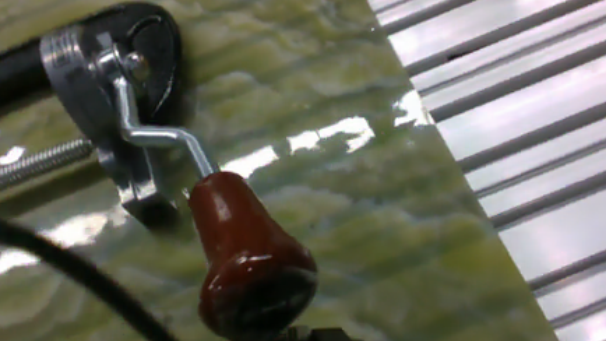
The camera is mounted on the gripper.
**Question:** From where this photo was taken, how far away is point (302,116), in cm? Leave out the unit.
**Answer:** 40.8

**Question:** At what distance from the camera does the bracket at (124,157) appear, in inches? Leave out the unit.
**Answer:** 14.8

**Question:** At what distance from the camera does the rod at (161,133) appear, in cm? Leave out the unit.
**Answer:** 34.4

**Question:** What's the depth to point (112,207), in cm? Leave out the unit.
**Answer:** 40.2

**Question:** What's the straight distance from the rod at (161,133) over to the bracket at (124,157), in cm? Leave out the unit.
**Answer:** 4.5

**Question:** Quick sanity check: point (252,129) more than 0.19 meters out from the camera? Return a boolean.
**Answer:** true

